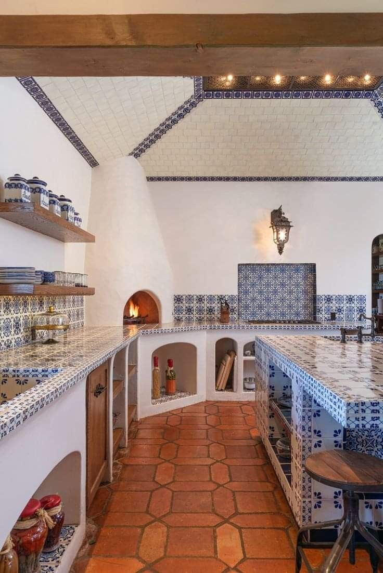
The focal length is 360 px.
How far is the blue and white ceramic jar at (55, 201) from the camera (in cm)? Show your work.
Edges: (50, 190), (60, 216)
Real size ≈ 23.1 cm
Size in pixels = √((60 - 50)² + (216 - 190)²) = 28 px
Depth = focal length × real size / size in pixels = 360 × 23.1 / 28 = 297.0 cm
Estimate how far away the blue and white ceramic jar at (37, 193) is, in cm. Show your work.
Edges: (36, 176), (43, 208)
Real size ≈ 23.4 cm
Size in pixels = √((43 - 36)² + (208 - 176)²) = 33 px
Depth = focal length × real size / size in pixels = 360 × 23.4 / 33 = 255.3 cm
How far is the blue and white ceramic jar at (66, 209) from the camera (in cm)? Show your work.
Edges: (67, 197), (69, 222)
Real size ≈ 22.4 cm
Size in pixels = √((69 - 67)² + (222 - 197)²) = 25 px
Depth = focal length × real size / size in pixels = 360 × 22.4 / 25 = 322.6 cm
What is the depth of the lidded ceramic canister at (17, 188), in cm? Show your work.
Edges: (17, 174), (17, 202)
Real size ≈ 19.4 cm
Size in pixels = 202 - 174 = 28 px
Depth = focal length × real size / size in pixels = 360 × 19.4 / 28 = 249.4 cm
